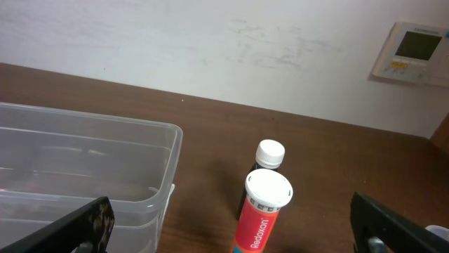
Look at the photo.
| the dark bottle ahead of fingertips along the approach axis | 5.5 inches |
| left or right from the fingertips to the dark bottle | right |
